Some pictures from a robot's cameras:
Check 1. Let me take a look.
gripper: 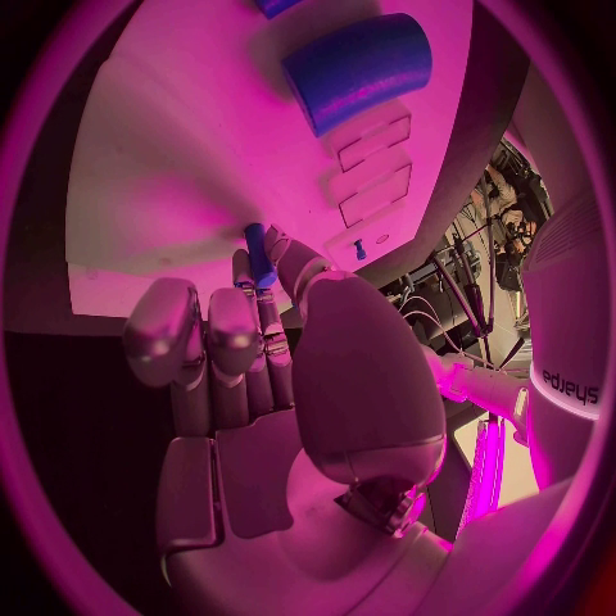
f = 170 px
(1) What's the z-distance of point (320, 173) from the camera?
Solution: The depth is 11.7 cm.
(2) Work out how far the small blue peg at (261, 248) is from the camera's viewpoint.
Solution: 12.0 cm, roughly.
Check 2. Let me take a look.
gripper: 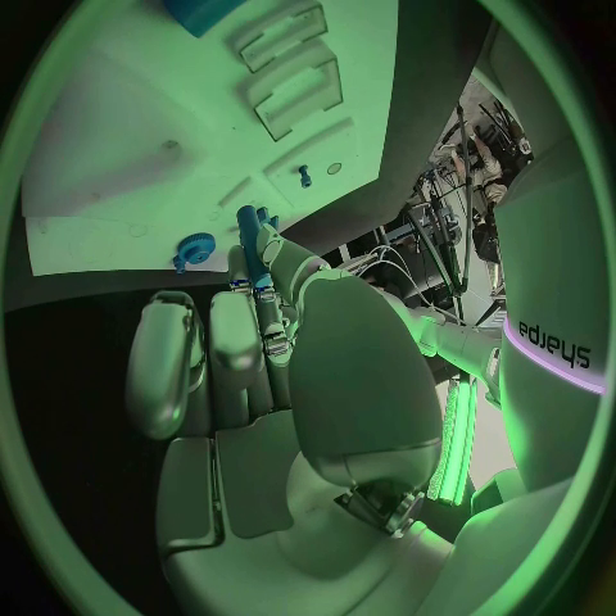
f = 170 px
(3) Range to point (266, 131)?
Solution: It's roughly 12.9 cm from the lens.
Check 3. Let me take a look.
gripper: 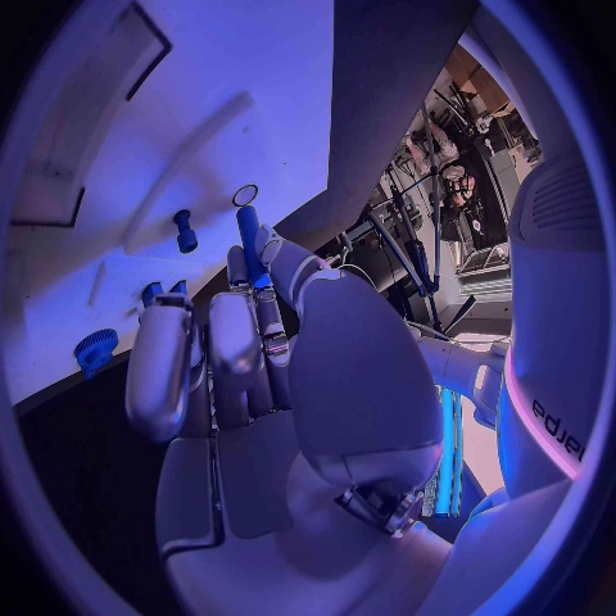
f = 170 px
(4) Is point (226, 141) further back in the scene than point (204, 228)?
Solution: No.
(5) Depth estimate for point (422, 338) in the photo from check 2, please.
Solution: Its depth is about 40.1 cm.
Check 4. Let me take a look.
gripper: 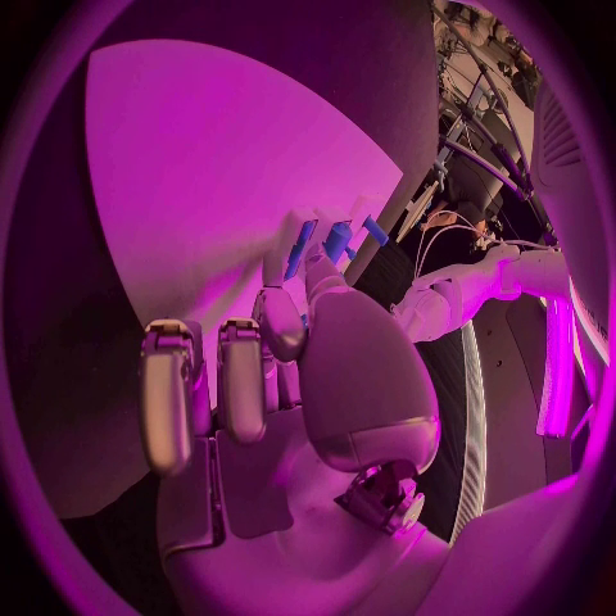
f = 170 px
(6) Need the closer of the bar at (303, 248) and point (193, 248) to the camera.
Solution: Point (193, 248).
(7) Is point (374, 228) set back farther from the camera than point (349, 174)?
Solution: Yes.
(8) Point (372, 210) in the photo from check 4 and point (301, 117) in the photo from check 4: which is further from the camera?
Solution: Looks like point (372, 210) in the photo from check 4.
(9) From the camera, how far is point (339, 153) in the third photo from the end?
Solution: The depth is 18.6 cm.
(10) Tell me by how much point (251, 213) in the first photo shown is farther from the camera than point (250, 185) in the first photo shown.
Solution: Close to 2.3 cm.
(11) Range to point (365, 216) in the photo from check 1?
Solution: I'd say 15.1 cm.
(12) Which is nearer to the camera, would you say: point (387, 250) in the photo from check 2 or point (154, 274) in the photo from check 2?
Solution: Point (154, 274) in the photo from check 2, it seems.
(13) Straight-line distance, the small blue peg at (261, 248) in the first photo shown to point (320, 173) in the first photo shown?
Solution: 6.5 cm
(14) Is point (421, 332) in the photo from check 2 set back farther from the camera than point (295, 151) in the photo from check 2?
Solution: Yes.
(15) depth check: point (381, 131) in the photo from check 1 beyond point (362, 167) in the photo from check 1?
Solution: No.
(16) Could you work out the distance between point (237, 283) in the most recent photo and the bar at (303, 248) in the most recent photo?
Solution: The distance is about 5.7 cm.
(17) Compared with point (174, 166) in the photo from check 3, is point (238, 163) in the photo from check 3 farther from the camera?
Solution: Yes.
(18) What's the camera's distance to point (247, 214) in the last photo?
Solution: Approximately 9.2 cm.
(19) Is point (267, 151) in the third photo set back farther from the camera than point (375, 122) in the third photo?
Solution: No.
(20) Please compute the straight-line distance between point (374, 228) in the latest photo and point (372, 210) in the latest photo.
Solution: The distance is about 3.3 cm.
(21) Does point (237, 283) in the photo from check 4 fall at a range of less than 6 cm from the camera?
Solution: No.
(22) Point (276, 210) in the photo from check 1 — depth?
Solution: Close to 13.4 cm.
